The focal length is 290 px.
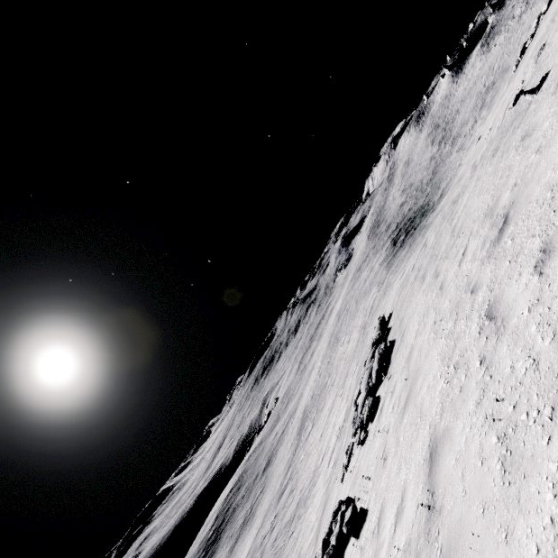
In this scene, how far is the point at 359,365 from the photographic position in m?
23.8

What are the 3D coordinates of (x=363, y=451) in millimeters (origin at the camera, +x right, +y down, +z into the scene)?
(2785, 5598, 9377)

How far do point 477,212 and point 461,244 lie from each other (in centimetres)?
108

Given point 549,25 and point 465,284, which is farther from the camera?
point 549,25

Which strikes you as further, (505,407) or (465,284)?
(465,284)

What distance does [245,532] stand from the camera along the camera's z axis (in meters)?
38.8

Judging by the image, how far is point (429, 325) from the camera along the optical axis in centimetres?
713

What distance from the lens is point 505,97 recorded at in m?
21.5

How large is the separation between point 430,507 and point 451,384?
172 cm

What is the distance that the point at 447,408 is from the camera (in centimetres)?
423

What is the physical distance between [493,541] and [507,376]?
5.07 ft

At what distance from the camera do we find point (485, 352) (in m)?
3.90

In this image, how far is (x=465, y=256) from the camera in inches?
286

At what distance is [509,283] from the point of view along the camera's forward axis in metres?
4.15

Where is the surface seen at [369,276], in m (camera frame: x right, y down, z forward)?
(14.01, -0.40, 44.35)

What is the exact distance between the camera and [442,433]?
13.3 feet

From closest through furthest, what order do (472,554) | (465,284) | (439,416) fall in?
(472,554)
(439,416)
(465,284)

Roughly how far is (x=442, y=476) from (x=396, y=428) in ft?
10.6

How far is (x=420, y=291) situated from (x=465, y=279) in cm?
488

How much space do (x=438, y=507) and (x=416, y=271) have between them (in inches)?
508

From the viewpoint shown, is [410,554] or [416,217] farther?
[416,217]

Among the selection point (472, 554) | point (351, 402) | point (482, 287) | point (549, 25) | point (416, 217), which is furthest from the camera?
point (416, 217)

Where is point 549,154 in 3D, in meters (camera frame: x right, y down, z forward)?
(4.69, -2.15, 4.97)
